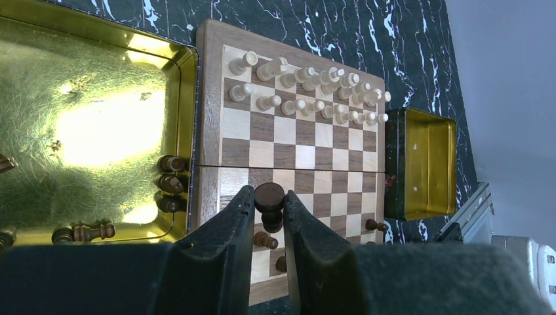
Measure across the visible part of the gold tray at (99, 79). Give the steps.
Actual size: about 15.7 cm
Opposite edges: (99, 18), (99, 220)
Apparent size = 220 - 18 = 202 px
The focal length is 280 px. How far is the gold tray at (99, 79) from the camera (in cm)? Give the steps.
Distance = focal length * actual size / apparent size = 280 * 15.7 / 202 = 21.8 cm
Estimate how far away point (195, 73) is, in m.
0.241
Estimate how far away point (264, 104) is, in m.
0.293
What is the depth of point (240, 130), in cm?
28.8
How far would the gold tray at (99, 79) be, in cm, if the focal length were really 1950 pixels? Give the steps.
Distance = focal length * actual size / apparent size = 1950 * 15.7 / 202 = 151.6 cm
